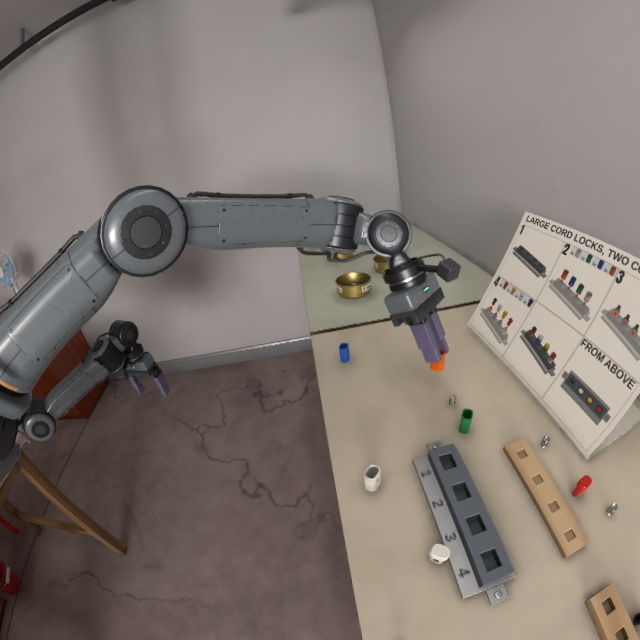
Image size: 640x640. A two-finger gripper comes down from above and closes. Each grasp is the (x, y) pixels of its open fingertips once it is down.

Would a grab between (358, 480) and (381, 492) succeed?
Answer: Yes

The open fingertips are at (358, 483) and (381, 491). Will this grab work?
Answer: Yes

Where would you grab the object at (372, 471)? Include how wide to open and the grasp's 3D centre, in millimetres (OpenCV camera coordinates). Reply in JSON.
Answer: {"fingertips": [[360, 476], [385, 488]], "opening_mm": 40, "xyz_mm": [73, 225, 396]}

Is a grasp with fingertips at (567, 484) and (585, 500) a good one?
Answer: Yes

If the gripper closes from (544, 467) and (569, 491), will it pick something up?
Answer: No

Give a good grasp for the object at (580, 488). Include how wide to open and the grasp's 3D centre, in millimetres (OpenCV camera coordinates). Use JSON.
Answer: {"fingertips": [[570, 482], [586, 499]], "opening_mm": 39, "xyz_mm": [359, 238, 291]}

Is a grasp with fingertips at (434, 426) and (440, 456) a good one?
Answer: No

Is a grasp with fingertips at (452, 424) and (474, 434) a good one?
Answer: Yes

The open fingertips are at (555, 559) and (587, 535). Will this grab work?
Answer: No

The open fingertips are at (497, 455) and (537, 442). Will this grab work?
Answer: No

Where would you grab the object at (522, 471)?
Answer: [[526, 503], [559, 486]]

